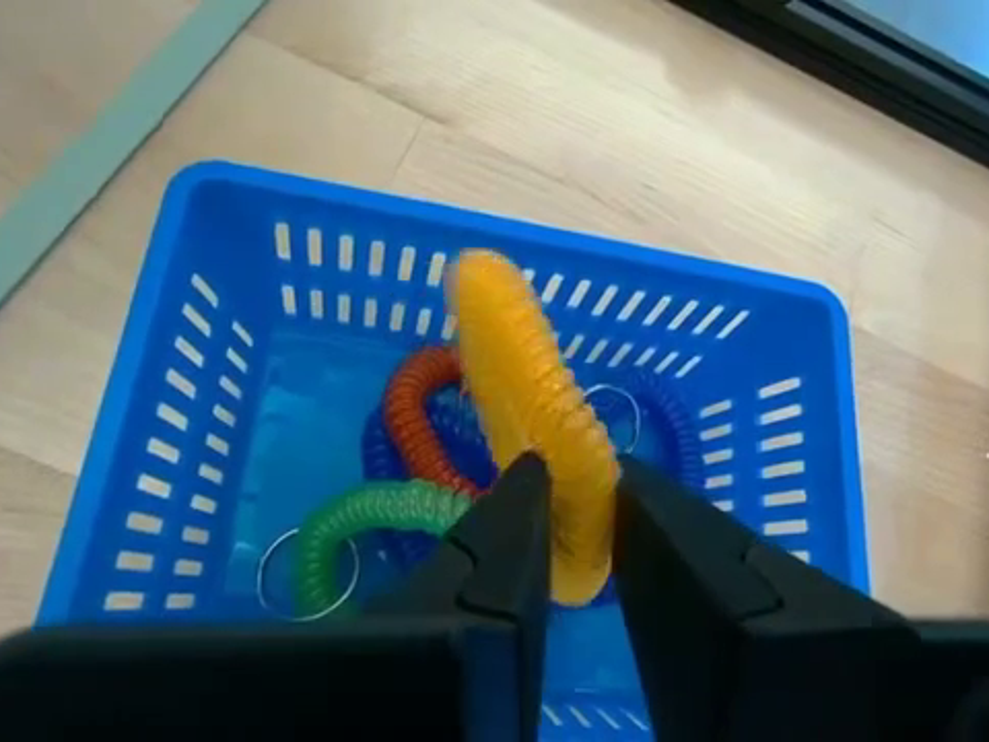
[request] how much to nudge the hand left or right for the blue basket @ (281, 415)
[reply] Roughly 7.4 centimeters to the left.
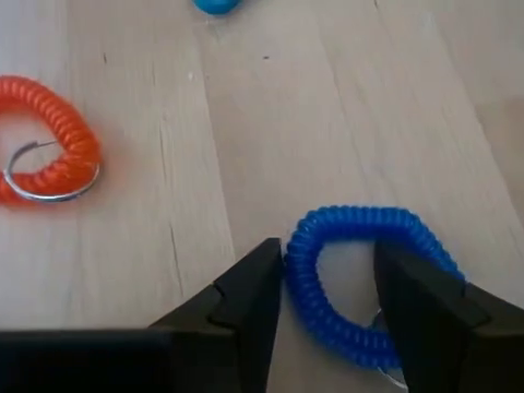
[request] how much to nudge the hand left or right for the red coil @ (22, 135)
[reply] Roughly 9.4 centimeters to the left.
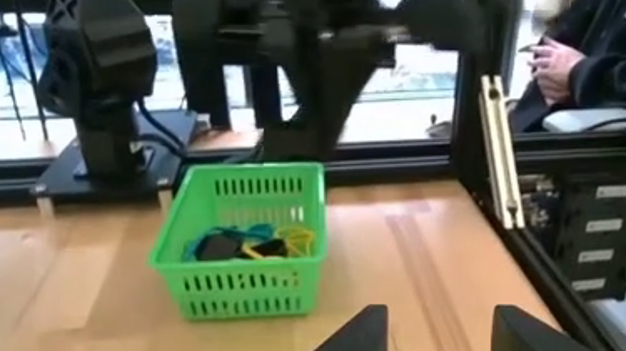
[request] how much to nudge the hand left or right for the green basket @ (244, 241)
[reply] Roughly 12.1 centimeters to the left.
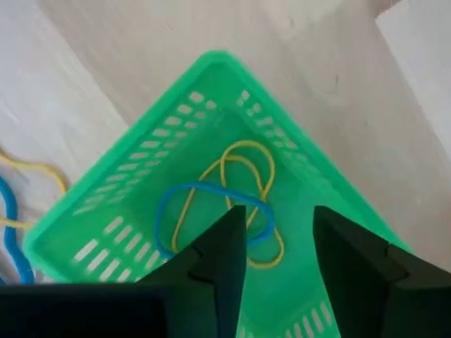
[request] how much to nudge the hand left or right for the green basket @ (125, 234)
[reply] Roughly 7.8 centimeters to the left.
